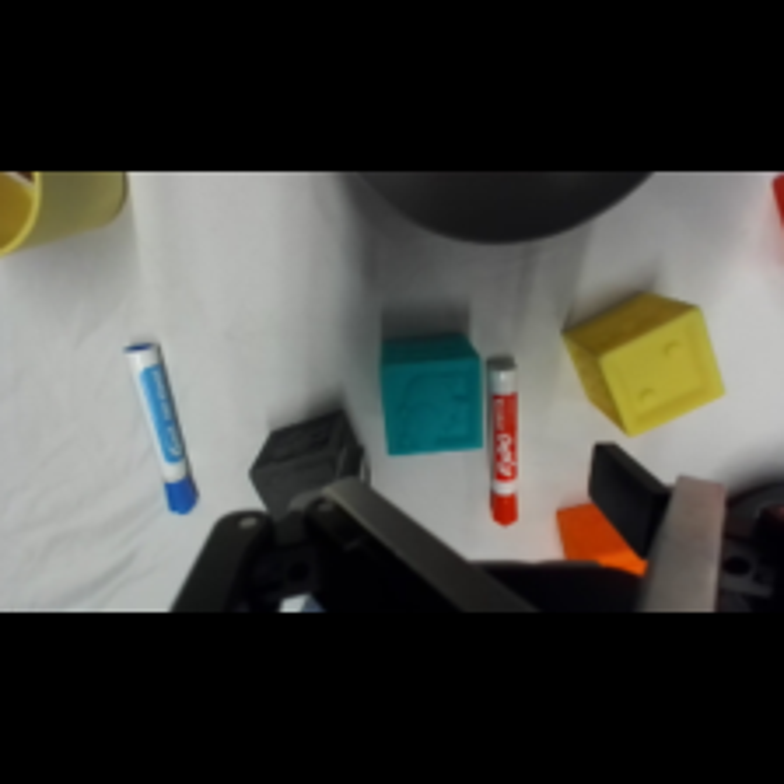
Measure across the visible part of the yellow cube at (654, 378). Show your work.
Physical size ≈ 7.5 cm
Endpoints: (621, 303), (673, 419)
Size in pixels = √((673 − 621)² + (419 − 303)²) = 127 px
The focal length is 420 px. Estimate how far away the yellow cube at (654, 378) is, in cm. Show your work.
Depth = focal length × physical size ÷ size in pixels = 420 × 7.5 ÷ 127 = 24.8 cm
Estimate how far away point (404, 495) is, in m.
0.323
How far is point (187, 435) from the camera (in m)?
0.301
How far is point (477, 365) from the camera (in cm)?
23.3
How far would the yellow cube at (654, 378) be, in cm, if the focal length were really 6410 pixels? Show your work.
Depth = focal length × physical size ÷ size in pixels = 6410 × 7.5 ÷ 127 = 378.5 cm
